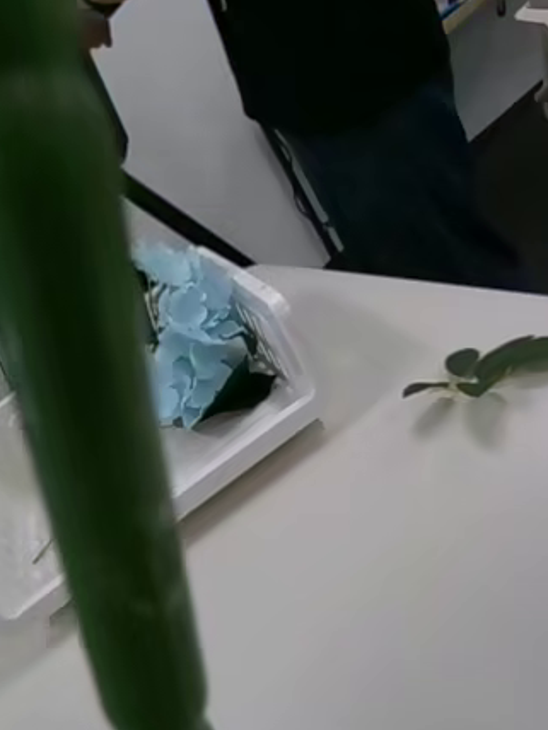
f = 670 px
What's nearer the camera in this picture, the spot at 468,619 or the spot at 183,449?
spot at 468,619
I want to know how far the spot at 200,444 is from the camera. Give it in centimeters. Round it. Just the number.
66
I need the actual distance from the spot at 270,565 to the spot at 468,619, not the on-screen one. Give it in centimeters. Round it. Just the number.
16
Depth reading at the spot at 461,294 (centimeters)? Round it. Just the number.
65
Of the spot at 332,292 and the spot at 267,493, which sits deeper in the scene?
spot at 332,292
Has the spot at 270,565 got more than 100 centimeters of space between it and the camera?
no
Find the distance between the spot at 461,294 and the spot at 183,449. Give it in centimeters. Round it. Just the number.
31
